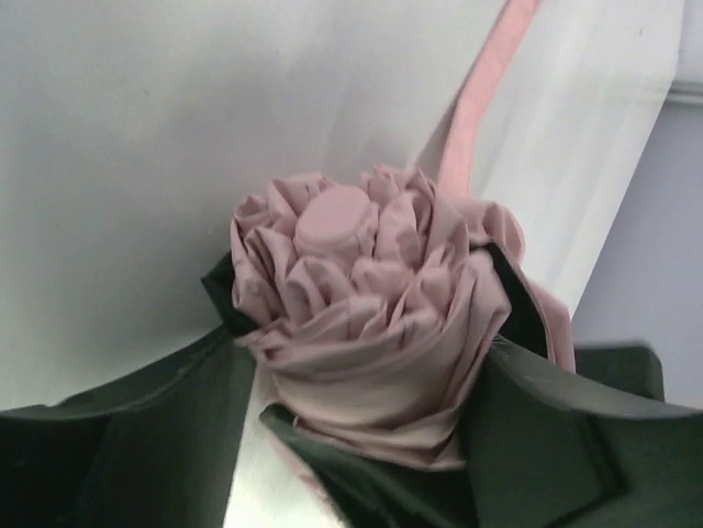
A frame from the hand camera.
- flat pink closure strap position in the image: column 483, row 99
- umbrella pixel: column 374, row 342
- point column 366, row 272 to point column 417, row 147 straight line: 114 millimetres
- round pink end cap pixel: column 335, row 220
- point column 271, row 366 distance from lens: 101 millimetres
